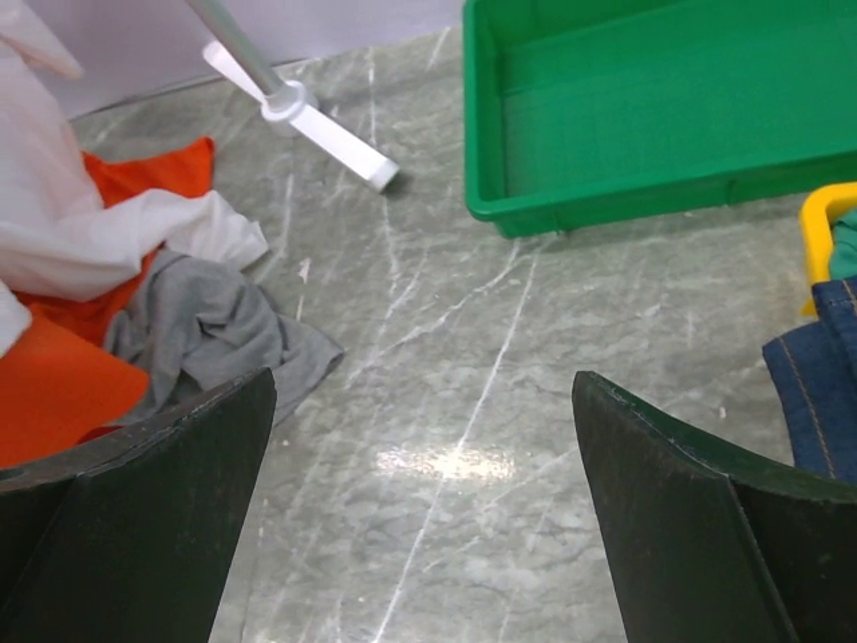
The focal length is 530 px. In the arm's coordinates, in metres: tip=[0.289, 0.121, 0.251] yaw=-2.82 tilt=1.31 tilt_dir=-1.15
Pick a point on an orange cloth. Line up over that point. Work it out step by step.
Orange cloth: pixel (63, 387)
Going straight down, the gripper lands at: (554, 484)
Offset right in the image ≈ -0.311 m
Offset up in the image ≈ 0.058 m
Image right, in the arm's axes = (cos(yaw), sin(yaw)) = (cos(-2.82), sin(-2.82)) = (-0.949, -0.316)
Image up, in the arm's axes = (-sin(yaw), cos(yaw)) = (0.316, -0.949)
Move = offset right × image right + offset up × image up = -0.311 × (-0.949, -0.316) + 0.058 × (0.316, -0.949) = (0.313, 0.043) m
New position = tip + move = (0.289, 0.121) + (0.313, 0.043) = (0.602, 0.164) m
Distance to move = √(0.313² + 0.043²) = 0.316 m
Lined up already (within 0.02 m)? 0.316 ≥ 0.02, so no
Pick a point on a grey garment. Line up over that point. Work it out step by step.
Grey garment: pixel (197, 324)
Going straight down, the gripper lands at: (554, 484)
Offset right in the image ≈ -0.291 m
Offset up in the image ≈ 0.138 m
Image right, in the arm's axes = (cos(yaw), sin(yaw)) = (cos(-2.82), sin(-2.82)) = (-0.949, -0.316)
Image up, in the arm's axes = (-sin(yaw), cos(yaw)) = (0.316, -0.949)
Move = offset right × image right + offset up × image up = -0.291 × (-0.949, -0.316) + 0.138 × (0.316, -0.949) = (0.320, -0.039) m
New position = tip + move = (0.289, 0.121) + (0.320, -0.039) = (0.609, 0.082) m
Distance to move = √(0.320² + (-0.039)²) = 0.322 m
Lined up already (within 0.02 m)? 0.322 ≥ 0.02, so no
